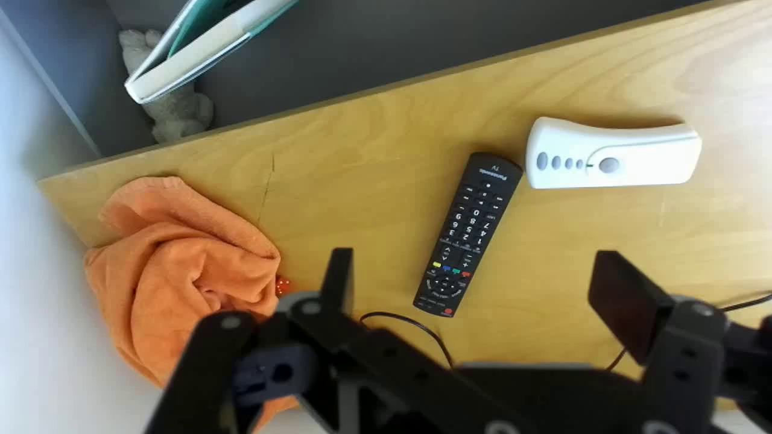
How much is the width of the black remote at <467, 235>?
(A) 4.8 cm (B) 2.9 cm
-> (A) 4.8 cm
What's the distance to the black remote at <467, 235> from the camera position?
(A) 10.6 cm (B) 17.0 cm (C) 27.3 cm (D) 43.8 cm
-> (D) 43.8 cm
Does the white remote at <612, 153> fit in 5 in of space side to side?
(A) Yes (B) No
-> (A) Yes
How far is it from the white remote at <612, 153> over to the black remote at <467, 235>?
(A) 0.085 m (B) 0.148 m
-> (B) 0.148 m
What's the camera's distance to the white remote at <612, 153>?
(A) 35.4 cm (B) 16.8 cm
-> (A) 35.4 cm
